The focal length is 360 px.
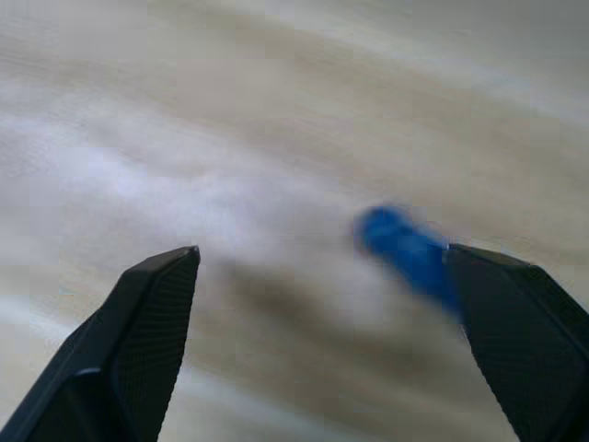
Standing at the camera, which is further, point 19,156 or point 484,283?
point 19,156

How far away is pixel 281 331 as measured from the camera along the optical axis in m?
0.13

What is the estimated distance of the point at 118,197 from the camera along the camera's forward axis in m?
0.14

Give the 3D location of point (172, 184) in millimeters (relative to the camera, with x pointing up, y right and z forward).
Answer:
(14, -46, 137)

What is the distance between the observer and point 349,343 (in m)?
0.13

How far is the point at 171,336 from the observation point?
7.6cm

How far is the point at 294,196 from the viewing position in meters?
0.14

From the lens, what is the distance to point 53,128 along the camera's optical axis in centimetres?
14.1

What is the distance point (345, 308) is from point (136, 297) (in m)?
0.08

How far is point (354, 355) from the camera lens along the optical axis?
0.12 meters

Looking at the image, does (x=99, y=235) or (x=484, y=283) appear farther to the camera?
(x=99, y=235)

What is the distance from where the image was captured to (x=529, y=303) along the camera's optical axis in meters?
0.07

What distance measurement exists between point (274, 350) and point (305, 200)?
2.16 inches

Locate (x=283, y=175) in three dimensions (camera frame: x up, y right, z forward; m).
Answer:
(0.017, -0.004, 0.136)

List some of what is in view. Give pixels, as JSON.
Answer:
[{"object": "blue handle", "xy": [405, 251]}]

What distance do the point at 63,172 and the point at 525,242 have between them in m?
0.18

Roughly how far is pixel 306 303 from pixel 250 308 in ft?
0.07
